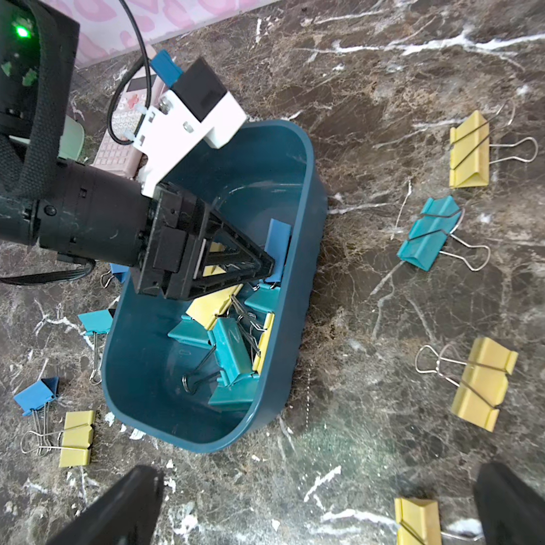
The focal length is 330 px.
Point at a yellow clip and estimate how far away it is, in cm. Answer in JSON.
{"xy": [469, 136], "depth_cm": 25.6}
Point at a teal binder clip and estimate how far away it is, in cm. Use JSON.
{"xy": [433, 228], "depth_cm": 24.3}
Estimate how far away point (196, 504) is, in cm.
28.7
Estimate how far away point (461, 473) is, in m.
0.217
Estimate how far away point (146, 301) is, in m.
0.305
